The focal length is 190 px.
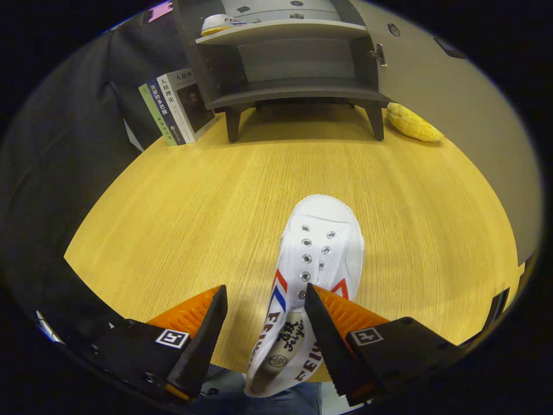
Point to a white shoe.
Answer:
(313, 271)

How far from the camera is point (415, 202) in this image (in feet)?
0.65

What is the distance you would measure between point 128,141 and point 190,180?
67.0 centimetres

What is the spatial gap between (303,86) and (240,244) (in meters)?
0.32

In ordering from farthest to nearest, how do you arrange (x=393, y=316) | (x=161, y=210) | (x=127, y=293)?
(x=161, y=210) → (x=127, y=293) → (x=393, y=316)

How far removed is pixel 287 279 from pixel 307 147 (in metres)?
0.25

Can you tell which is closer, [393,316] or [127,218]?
[393,316]

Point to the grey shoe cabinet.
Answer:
(292,63)

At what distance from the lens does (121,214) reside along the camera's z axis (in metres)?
0.29

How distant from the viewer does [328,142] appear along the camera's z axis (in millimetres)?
308

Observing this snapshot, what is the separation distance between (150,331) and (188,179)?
301mm

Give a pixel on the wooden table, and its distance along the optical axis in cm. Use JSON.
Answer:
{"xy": [183, 219], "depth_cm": 25.0}

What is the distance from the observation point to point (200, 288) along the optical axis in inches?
7.05

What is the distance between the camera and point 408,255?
0.525 feet

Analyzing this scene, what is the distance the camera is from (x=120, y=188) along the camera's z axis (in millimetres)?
368

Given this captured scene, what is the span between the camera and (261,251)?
0.650 feet

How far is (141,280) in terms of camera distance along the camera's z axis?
191mm

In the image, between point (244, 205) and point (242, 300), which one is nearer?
point (242, 300)

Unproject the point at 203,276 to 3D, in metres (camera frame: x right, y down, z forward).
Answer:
(-0.082, 0.090, 0.189)

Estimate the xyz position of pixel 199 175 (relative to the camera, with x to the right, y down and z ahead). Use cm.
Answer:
(-13.6, -6.6, 31.1)
